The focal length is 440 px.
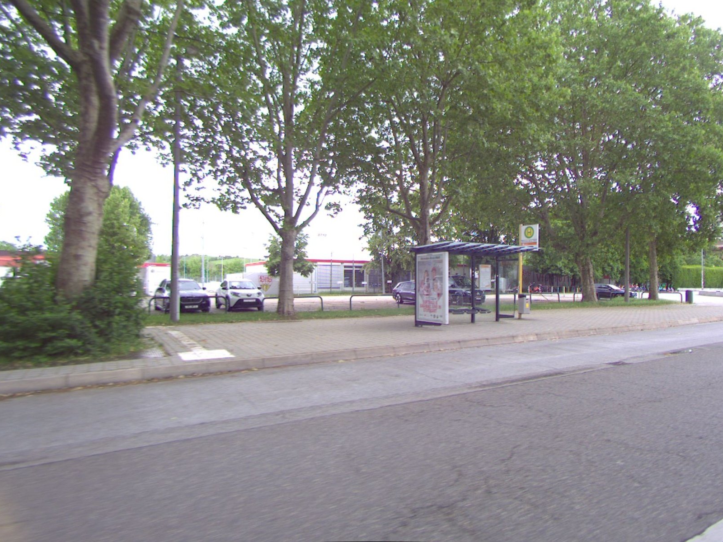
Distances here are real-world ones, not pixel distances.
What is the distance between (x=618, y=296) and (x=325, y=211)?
24.3m

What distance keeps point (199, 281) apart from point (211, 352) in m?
60.8

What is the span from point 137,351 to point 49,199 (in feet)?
246

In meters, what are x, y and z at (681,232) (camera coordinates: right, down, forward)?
(24.04, -2.80, 32.63)

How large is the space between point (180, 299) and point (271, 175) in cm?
791

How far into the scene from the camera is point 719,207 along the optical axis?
30196 mm

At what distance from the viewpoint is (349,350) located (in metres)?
9.33

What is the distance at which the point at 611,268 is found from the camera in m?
61.8

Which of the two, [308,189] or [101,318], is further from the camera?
[308,189]

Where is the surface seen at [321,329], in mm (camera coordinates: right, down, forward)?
(-1064, 1492, 11745)

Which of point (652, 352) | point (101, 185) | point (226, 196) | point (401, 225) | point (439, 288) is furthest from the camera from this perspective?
point (401, 225)

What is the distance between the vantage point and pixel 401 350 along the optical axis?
9933 mm

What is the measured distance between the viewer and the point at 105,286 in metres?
8.89

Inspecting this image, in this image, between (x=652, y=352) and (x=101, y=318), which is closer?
(x=101, y=318)

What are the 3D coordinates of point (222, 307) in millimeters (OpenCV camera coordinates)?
(-6679, 1695, 21613)

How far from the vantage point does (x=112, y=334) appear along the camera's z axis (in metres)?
8.84

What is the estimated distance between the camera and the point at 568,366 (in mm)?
8292

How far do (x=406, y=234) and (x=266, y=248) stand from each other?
563 inches

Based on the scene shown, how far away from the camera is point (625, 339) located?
38.5 feet

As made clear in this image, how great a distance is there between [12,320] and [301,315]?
10570 mm

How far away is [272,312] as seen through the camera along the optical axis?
17.7 meters

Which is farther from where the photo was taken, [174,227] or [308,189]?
[308,189]

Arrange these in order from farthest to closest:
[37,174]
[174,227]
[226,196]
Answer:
[226,196]
[37,174]
[174,227]
